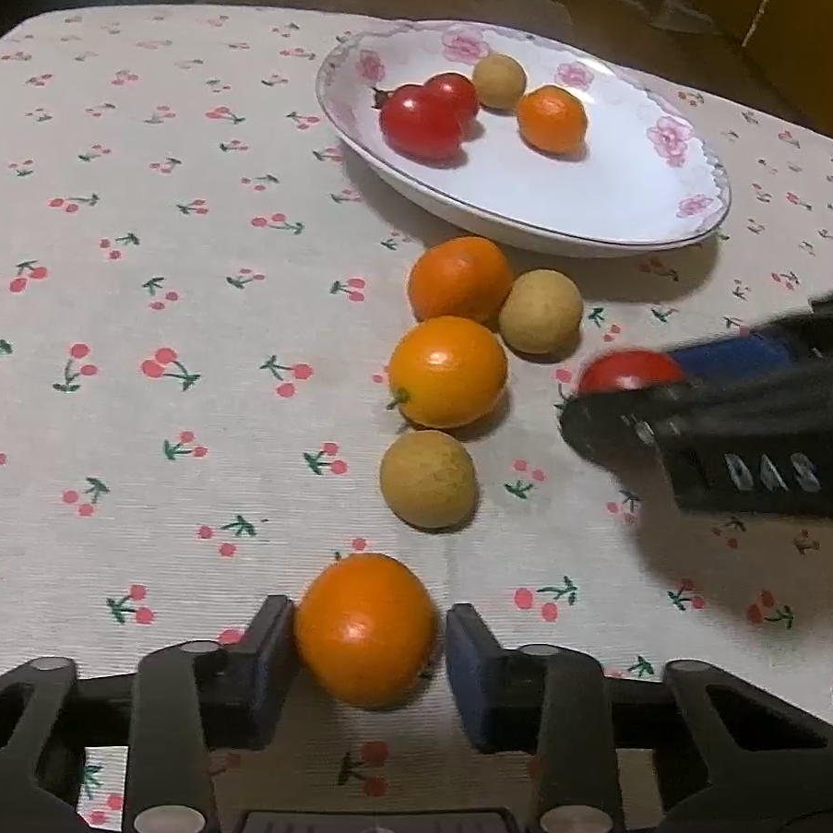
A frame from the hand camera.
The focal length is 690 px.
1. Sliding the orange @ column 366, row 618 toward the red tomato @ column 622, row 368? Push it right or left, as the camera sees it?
Right.
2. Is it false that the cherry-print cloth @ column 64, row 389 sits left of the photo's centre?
No.
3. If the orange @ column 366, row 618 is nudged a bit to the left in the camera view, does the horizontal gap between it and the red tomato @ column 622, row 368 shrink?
No.
